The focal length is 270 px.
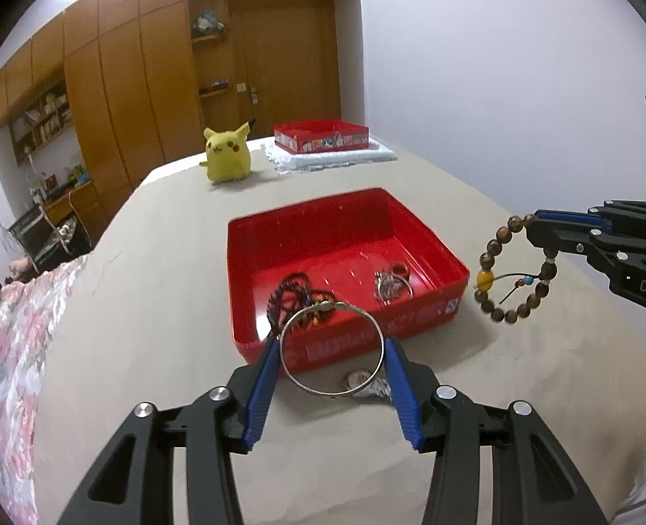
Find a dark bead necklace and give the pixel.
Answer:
(295, 297)

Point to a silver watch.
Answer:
(372, 388)

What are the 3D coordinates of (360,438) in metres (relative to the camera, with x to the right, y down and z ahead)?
(0.032, 0.156, 0.200)

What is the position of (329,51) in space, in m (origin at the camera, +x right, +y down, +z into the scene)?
(0.047, -2.130, 2.080)

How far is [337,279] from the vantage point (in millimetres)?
361

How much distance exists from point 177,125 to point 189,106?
178mm

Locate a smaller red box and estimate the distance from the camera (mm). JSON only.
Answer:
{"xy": [321, 136], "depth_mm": 710}

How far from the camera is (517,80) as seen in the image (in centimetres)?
67.1

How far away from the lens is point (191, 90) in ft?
4.915

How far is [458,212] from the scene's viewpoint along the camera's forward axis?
488mm

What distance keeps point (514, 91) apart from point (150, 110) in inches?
88.77

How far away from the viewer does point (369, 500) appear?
0.498 ft

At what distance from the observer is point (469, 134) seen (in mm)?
1077

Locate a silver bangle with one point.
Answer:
(332, 352)

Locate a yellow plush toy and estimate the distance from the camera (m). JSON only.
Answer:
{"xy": [226, 154], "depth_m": 0.613}

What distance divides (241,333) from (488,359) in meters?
0.266

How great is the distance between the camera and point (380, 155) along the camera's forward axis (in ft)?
2.412

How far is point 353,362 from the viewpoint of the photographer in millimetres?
264

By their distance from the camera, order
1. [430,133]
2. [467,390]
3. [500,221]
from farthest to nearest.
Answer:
1. [430,133]
2. [500,221]
3. [467,390]

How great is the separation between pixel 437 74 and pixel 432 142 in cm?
42.7

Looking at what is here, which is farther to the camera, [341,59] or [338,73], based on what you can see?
[338,73]

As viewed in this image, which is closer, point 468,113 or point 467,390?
point 467,390
